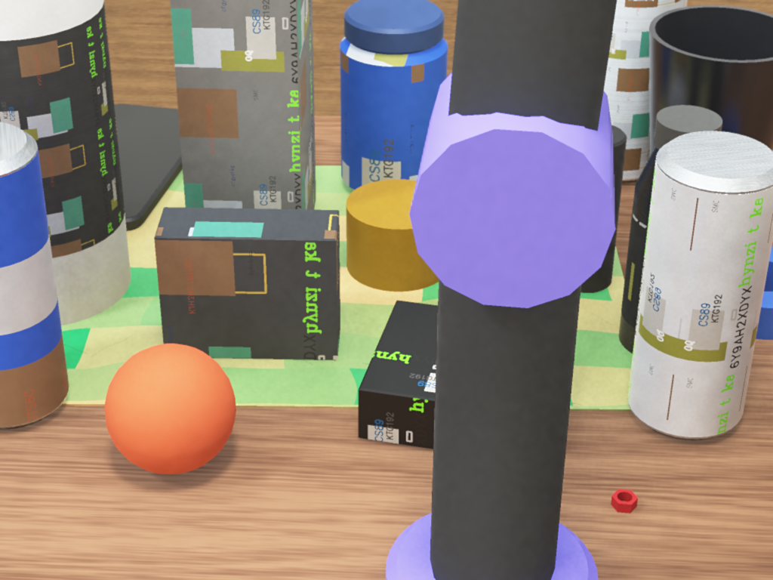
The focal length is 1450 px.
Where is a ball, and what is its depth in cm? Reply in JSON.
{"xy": [170, 408], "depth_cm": 60.5}
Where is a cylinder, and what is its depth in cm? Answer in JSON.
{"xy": [384, 238], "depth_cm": 75.3}
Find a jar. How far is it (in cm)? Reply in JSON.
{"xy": [389, 87], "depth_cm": 80.8}
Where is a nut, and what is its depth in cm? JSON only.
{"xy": [626, 498], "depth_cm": 62.6}
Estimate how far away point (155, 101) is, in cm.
271.9
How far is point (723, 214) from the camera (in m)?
0.59
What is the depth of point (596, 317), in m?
0.75
